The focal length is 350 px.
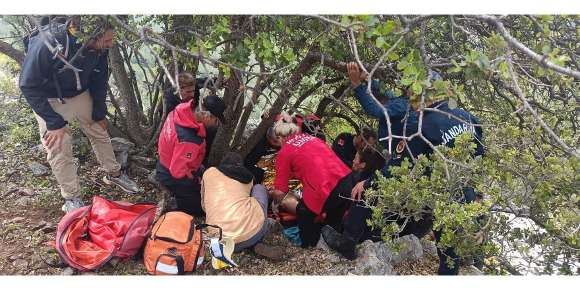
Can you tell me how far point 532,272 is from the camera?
2.02 meters

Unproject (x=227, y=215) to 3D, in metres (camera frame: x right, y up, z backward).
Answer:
(-0.58, -0.66, -3.21)

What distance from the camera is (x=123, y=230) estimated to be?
313 centimetres

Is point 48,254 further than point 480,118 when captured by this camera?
No

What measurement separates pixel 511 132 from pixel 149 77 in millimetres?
6352

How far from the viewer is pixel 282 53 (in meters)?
2.59

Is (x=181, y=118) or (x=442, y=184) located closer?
(x=442, y=184)

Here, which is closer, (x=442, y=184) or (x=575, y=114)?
(x=442, y=184)

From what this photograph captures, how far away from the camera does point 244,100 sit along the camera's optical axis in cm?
432

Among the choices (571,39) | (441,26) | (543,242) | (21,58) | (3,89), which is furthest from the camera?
(3,89)

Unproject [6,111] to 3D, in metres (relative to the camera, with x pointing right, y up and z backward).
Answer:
(-4.49, 0.53, -5.47)

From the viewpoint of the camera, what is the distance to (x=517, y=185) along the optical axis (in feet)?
7.19

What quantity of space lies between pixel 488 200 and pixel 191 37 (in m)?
2.89

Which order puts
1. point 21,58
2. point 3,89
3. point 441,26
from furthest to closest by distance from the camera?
point 3,89
point 21,58
point 441,26

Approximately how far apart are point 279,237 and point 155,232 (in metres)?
1.34

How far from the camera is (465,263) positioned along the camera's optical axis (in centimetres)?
343

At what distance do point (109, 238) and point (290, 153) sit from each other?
6.04 feet

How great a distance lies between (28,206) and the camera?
3787 mm

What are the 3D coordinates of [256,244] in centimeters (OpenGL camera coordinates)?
(-32, -97, -335)

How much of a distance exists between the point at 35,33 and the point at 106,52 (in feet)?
1.99

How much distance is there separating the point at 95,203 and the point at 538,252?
3538 millimetres

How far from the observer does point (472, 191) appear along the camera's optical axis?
91.4 inches

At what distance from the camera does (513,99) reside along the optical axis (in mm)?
3480
